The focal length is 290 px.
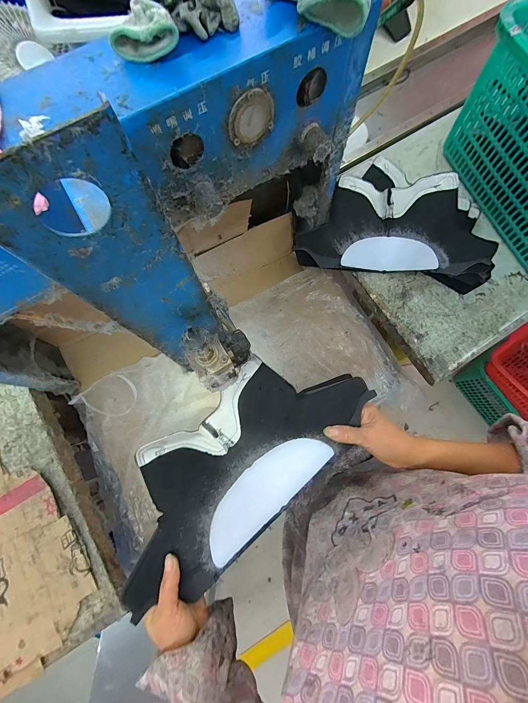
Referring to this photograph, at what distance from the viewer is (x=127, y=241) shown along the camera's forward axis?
0.134 meters

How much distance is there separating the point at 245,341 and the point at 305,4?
311mm

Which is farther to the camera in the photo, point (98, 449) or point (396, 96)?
point (396, 96)

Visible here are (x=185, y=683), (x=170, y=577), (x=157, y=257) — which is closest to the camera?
(x=157, y=257)

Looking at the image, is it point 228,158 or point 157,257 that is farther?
point 228,158

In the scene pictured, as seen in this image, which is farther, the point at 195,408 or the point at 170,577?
the point at 195,408

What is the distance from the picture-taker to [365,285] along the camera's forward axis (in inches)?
24.75

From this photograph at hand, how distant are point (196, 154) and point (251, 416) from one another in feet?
1.100

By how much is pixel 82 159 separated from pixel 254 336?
573 millimetres

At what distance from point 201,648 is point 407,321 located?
1.967 ft

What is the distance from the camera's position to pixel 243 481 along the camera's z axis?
38.8 centimetres

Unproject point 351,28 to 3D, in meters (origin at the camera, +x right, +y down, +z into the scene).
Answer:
(0.084, -0.309, 0.278)

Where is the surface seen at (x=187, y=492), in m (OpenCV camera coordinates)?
(-0.100, 0.185, 0.384)

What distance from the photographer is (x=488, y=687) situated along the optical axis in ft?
0.474

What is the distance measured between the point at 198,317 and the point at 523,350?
144.6 cm

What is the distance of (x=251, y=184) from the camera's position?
0.411 metres

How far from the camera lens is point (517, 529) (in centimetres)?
18.5

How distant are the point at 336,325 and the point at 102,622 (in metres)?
0.690

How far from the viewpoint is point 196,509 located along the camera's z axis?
0.370 m

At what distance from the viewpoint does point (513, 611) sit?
15.6cm

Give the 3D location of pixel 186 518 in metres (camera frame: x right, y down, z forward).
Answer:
(-0.097, 0.209, 0.364)

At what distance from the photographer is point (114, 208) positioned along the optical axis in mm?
117

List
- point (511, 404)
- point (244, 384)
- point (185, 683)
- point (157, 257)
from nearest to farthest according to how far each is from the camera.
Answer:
1. point (157, 257)
2. point (185, 683)
3. point (244, 384)
4. point (511, 404)
